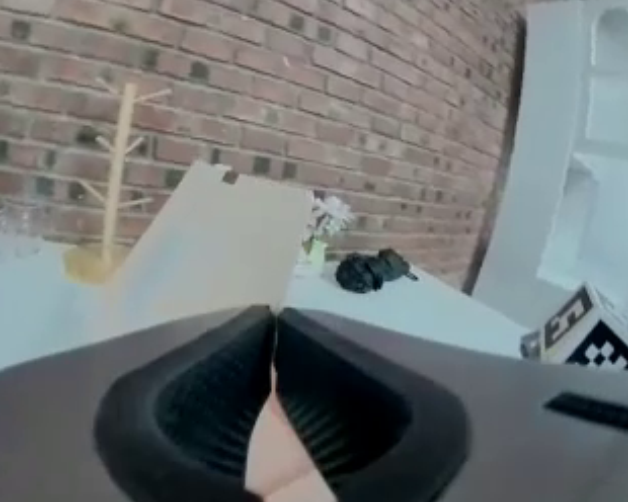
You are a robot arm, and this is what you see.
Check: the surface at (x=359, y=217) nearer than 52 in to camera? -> Yes
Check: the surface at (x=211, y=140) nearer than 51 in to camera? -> Yes
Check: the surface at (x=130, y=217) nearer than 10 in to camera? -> No
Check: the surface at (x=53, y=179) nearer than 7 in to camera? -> No
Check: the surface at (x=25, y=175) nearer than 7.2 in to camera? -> No
